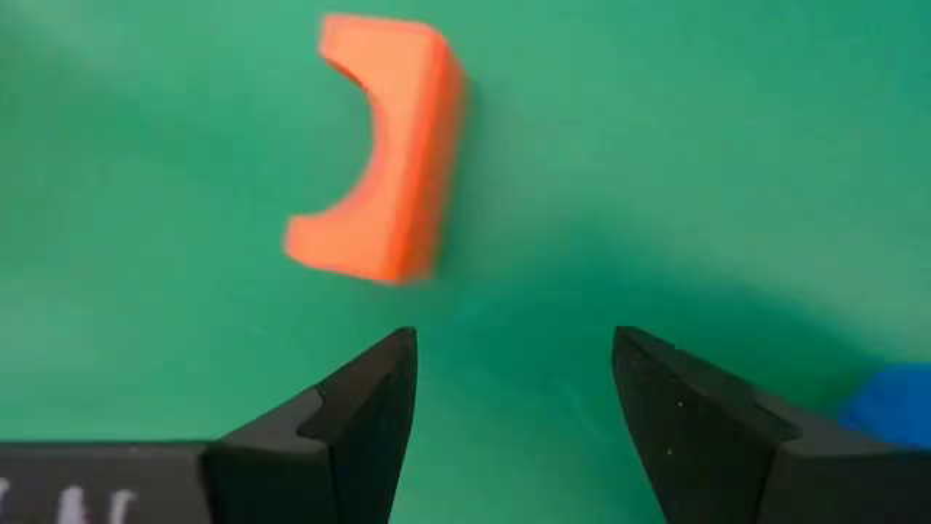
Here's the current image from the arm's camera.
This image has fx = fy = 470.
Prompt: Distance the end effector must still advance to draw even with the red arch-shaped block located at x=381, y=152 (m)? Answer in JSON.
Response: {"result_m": 0.024}

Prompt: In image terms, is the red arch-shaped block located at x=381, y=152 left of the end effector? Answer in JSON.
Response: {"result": true}

